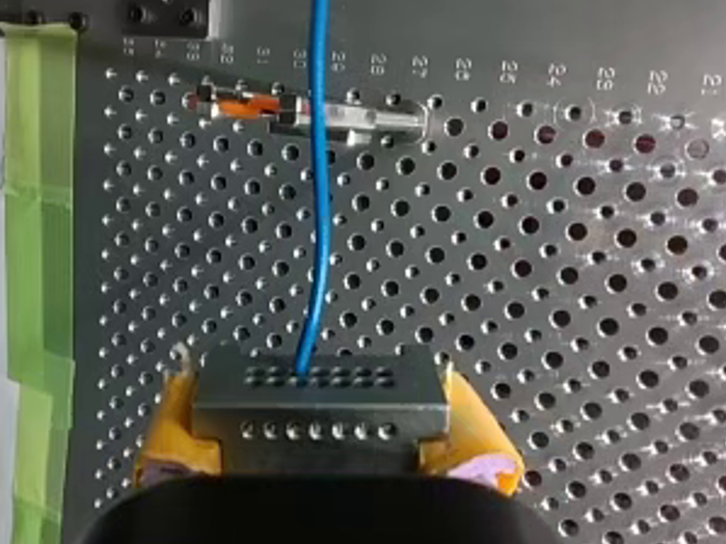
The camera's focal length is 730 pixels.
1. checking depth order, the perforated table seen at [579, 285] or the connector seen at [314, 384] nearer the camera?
the connector
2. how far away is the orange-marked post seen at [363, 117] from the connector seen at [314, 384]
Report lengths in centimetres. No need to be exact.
about 17 cm
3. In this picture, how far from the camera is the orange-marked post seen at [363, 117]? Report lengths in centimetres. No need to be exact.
about 27 cm
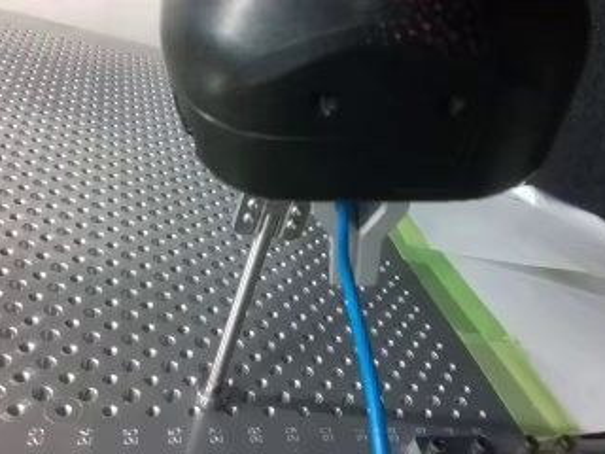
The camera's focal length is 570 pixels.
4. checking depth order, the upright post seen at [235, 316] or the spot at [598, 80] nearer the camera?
the upright post seen at [235, 316]
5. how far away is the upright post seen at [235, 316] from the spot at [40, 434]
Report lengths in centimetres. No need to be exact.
about 10 cm
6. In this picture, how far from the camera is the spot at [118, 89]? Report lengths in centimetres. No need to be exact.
about 63 cm
